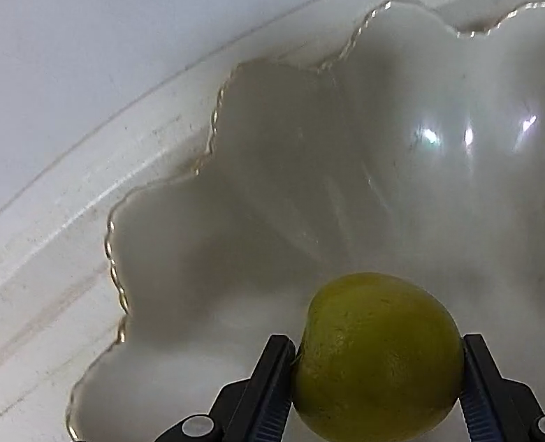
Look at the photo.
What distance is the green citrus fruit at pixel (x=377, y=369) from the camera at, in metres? about 0.090 metres
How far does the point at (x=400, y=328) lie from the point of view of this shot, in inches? about 3.7 inches
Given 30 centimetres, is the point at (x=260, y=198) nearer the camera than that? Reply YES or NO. YES
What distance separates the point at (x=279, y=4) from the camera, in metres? about 0.160 metres
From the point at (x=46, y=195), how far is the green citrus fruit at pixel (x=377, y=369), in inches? about 6.0 inches
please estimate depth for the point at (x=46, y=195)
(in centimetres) about 17.0 centimetres
